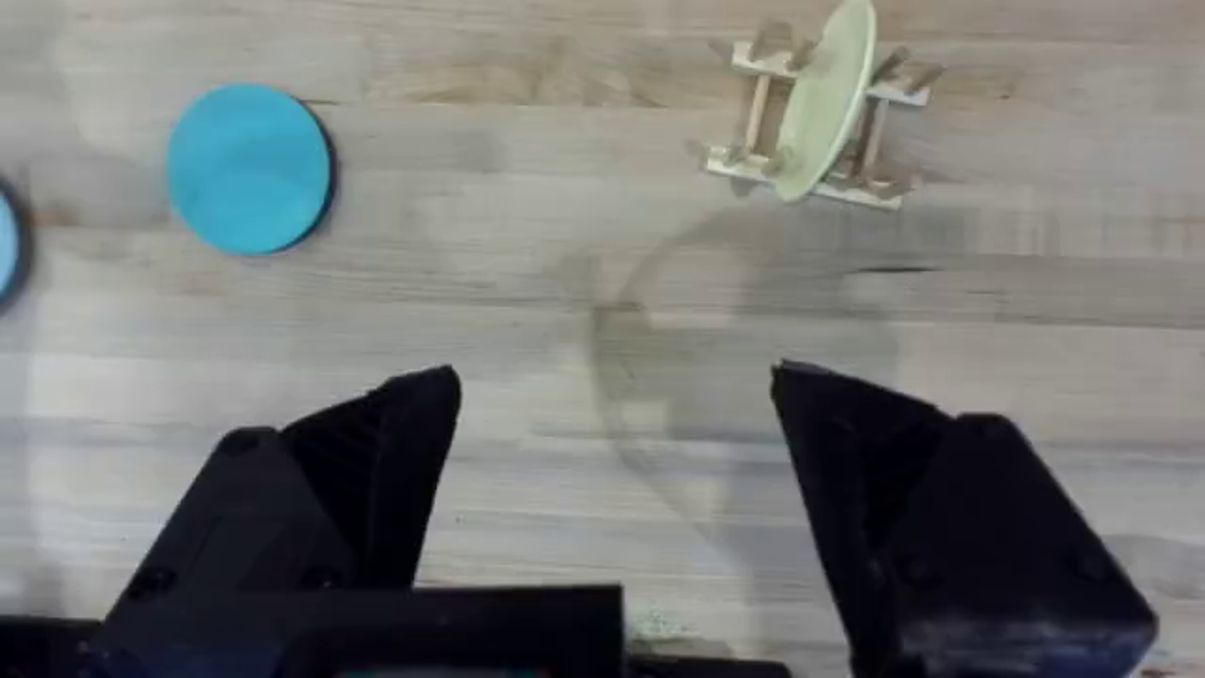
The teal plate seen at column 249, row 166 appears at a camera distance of 474 millimetres.
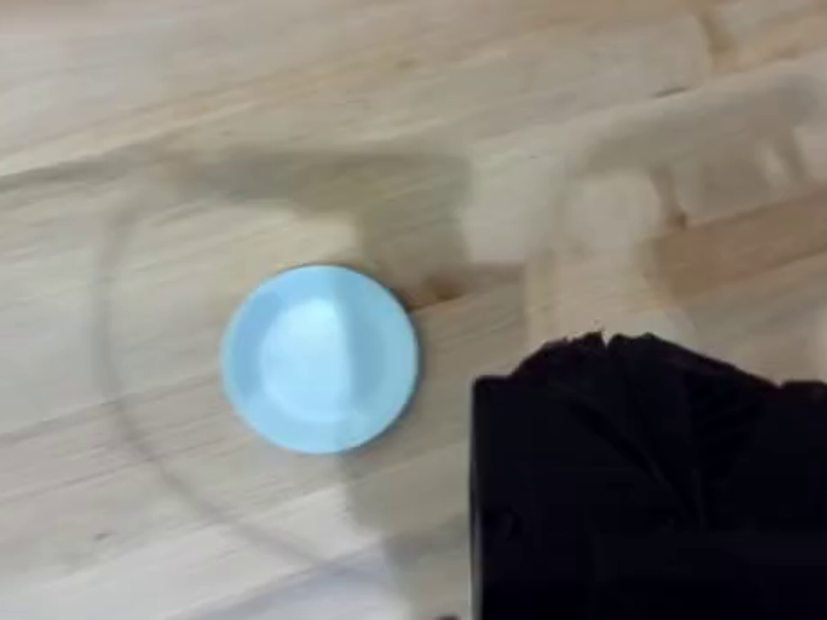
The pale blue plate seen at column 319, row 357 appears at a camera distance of 402 millimetres.
